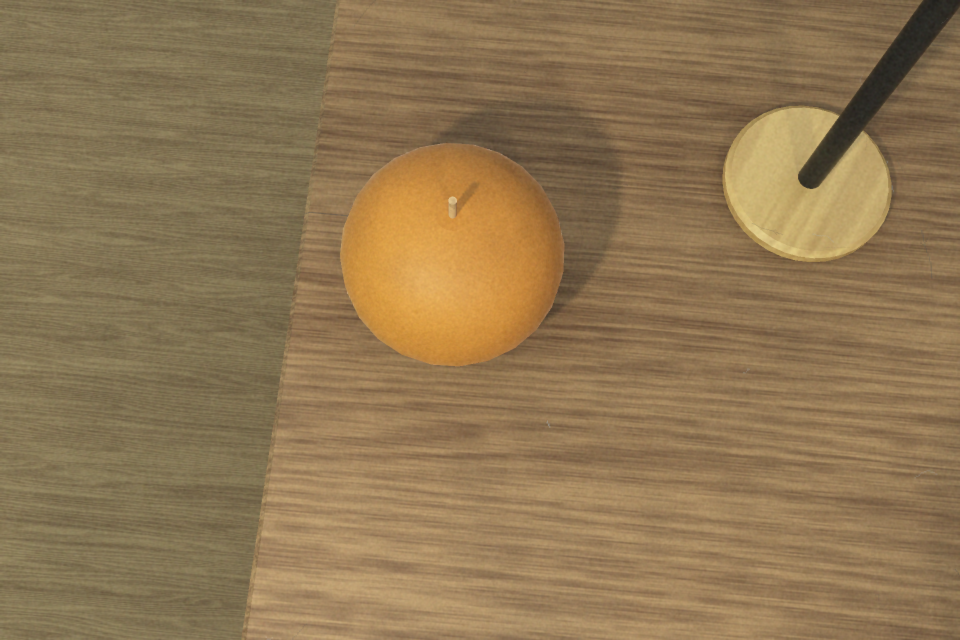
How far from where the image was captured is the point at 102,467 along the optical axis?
1.01m

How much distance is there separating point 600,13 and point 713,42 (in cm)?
4.6

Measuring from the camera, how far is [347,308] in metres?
0.38

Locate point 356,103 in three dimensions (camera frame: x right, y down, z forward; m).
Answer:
(-0.047, -0.083, 0.401)

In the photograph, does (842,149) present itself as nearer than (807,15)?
Yes

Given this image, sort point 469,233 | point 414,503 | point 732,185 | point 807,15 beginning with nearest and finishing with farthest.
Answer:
point 469,233
point 414,503
point 732,185
point 807,15

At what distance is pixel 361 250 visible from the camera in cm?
32.3

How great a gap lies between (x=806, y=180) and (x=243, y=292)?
770mm

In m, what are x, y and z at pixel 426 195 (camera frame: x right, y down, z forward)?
(-0.016, -0.038, 0.317)

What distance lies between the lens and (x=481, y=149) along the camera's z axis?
0.34m

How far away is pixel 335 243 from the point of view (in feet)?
1.26

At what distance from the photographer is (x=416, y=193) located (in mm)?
318

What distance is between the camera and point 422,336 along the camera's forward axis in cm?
32.3

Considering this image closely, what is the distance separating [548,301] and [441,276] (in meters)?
0.04

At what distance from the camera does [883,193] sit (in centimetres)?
38.6

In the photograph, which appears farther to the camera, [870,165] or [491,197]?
[870,165]

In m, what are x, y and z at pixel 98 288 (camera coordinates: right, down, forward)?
(-0.386, -0.032, 1.060)

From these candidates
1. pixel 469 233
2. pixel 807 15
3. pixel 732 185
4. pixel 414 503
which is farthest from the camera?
pixel 807 15

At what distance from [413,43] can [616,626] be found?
0.23 metres

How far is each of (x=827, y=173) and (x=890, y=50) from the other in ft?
0.24

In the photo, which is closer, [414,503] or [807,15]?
[414,503]

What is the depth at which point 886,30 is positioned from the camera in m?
0.42

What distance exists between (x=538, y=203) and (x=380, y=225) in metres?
0.05
